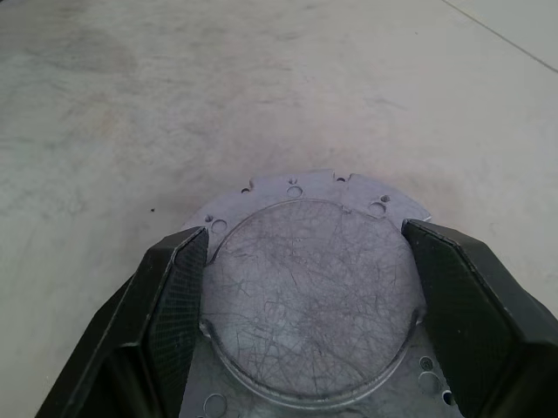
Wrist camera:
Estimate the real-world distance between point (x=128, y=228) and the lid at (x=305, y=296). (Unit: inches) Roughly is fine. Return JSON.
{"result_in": 3}
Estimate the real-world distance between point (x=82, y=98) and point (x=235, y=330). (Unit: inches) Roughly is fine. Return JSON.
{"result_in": 6}
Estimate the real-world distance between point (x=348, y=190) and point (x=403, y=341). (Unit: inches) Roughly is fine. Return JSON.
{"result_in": 2}
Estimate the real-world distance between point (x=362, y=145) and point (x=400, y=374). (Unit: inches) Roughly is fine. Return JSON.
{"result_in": 4}
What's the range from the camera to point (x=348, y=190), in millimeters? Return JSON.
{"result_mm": 113}
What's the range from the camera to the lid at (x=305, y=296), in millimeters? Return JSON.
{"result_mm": 89}
